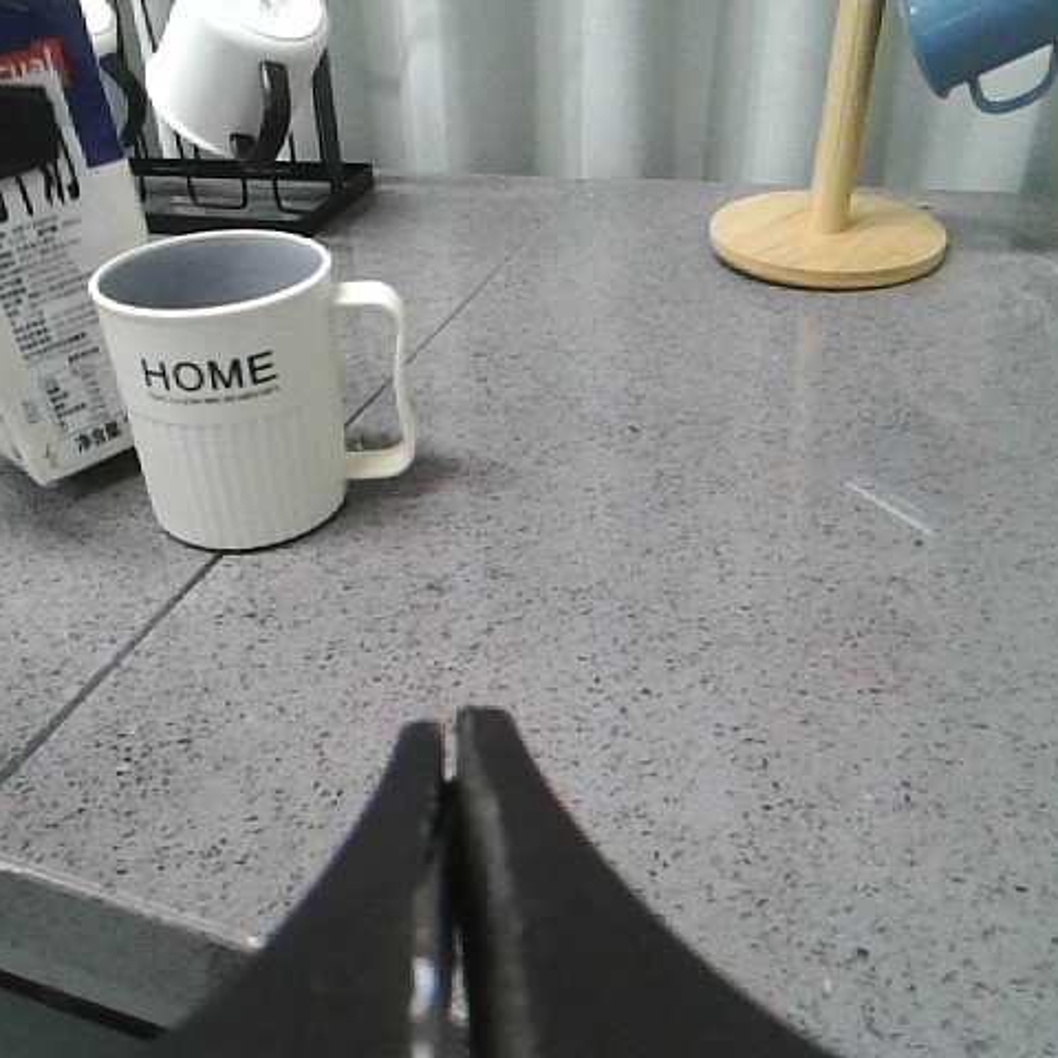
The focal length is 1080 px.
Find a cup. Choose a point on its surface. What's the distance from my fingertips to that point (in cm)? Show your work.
Where the fingertips would meet: at (466, 799), depth: about 11.7 cm
Cup: at (214, 318), depth: about 33.7 cm
Forward = object depth - fingertip depth = 33.7 - 11.7 = 22.0 cm
Right of the fingertips: about -7.7 cm
Down from the fingertips: about -9.0 cm
Straight-line distance = sqrt(forward^2 + right^2 + down^2) = sqrt(22.0^2 + (-7.7)^2 + (-9.0)^2) = 25.0 cm
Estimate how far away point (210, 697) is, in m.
0.326
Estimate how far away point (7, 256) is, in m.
0.386
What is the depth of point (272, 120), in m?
0.627
